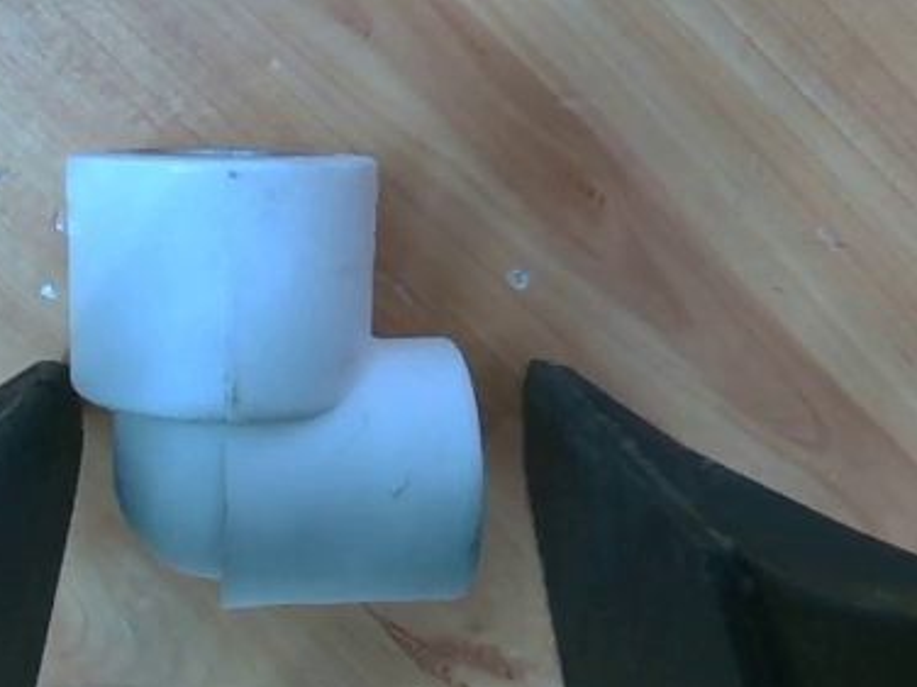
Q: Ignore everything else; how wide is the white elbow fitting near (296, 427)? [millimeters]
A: The span of the white elbow fitting near (296, 427) from edge to edge is 47 millimeters.
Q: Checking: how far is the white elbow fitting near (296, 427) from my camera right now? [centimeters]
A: In this image, the depth of the white elbow fitting near (296, 427) is roughly 12.0 centimeters.
